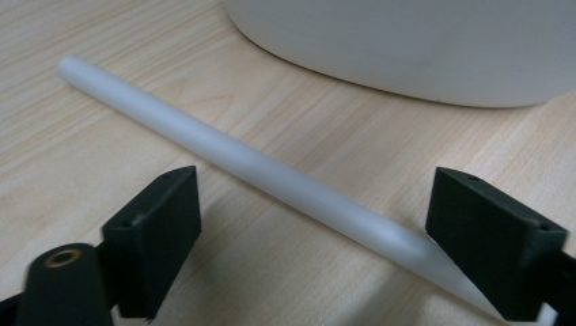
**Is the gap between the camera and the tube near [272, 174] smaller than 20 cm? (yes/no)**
yes

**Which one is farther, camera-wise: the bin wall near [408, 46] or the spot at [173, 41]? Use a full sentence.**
Ranking the bin wall near [408, 46] and the spot at [173, 41] by depth, the farther comes out as the spot at [173, 41].

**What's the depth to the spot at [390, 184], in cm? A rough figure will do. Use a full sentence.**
The spot at [390, 184] has a depth from the camera of 11 cm.

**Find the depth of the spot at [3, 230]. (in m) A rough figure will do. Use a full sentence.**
Looking through the camera, the spot at [3, 230] is about 0.10 m away.

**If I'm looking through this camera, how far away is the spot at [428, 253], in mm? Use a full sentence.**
The estimated depth of the spot at [428, 253] from the camera is 90 mm.

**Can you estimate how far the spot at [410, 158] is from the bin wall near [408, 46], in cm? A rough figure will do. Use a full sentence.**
As the crow flies, the bin wall near [408, 46] to the spot at [410, 158] is 4 cm.

